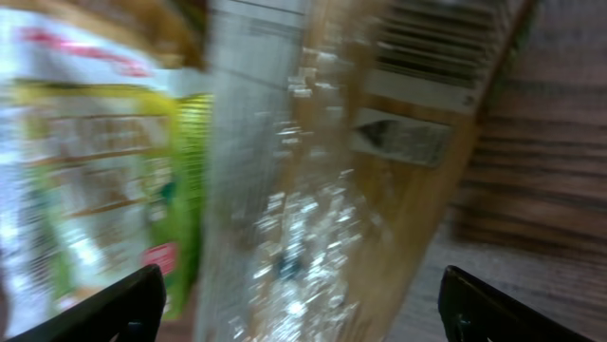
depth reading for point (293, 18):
0.065 m
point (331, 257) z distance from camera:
0.088 m
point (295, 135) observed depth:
0.074 m
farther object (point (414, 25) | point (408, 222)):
point (408, 222)
